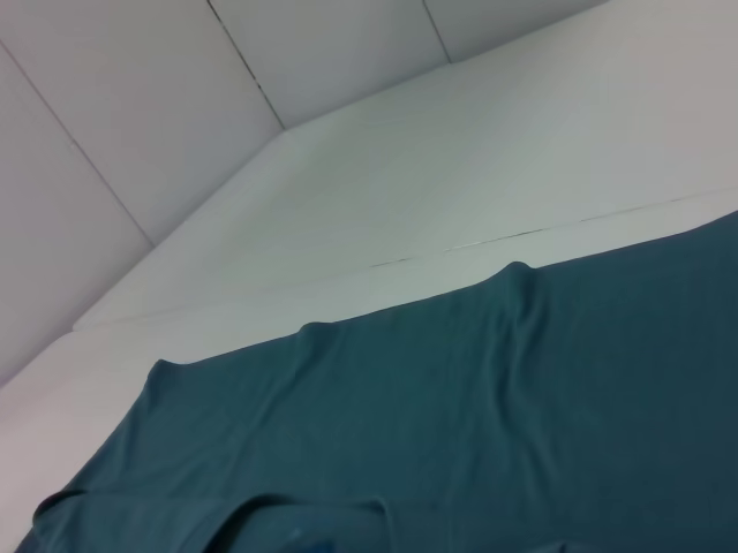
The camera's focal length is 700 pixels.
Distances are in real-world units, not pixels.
point column 63, row 523 distance from point column 306, row 385 = 20.9 cm.
farther object (point column 19, row 221 | point column 306, row 385) = Point column 19, row 221.
sensor-to-point column 277, row 406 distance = 51.8 cm.
proximity winner point column 63, row 523 vs point column 323, row 51 = Point column 63, row 523.
distance point column 19, row 221 to point column 277, row 406 = 63.8 cm.
